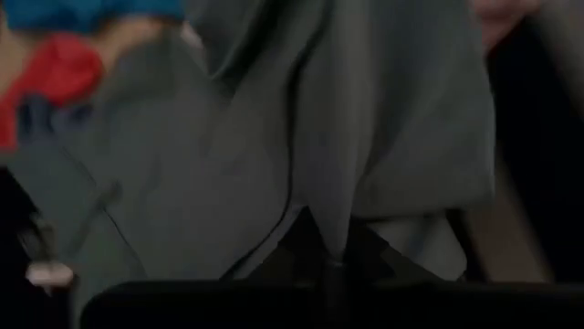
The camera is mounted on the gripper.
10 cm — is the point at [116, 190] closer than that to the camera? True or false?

false

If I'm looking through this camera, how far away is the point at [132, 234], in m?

roughly 0.232 m

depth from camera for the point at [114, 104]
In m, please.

roughly 0.292 m

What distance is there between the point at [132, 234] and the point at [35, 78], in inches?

roughly 8.7 in

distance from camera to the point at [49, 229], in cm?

roughly 24.6 cm

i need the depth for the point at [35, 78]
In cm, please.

roughly 31.1 cm

